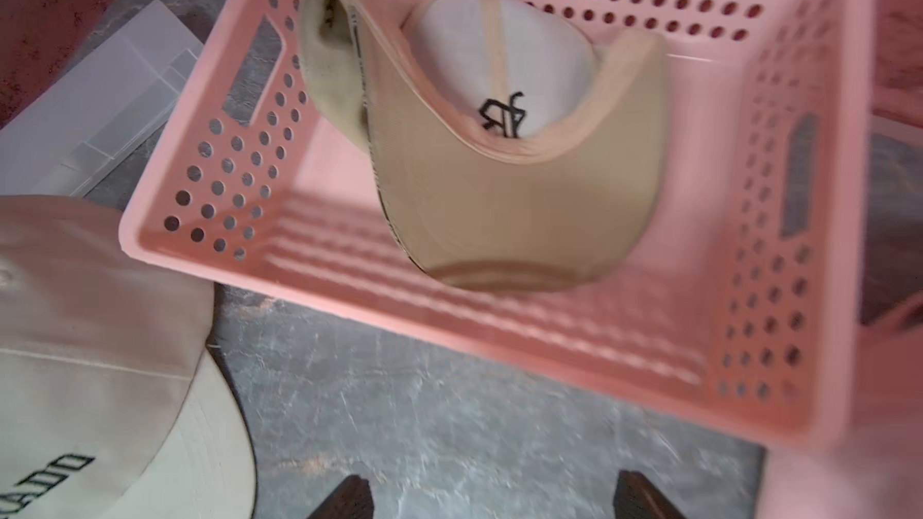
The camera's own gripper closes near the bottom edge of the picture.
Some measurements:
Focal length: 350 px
**Question:** How much reach is still needed along the approach axis to get level with the tan baseball cap at (129, 461)? Roughly is fine.
**Answer:** Approx. 80 mm

**Question:** Determine the left-right offset of the tan baseball cap at (129, 461) from the fingertips. Roughly is fine.
**Answer:** Left by 217 mm

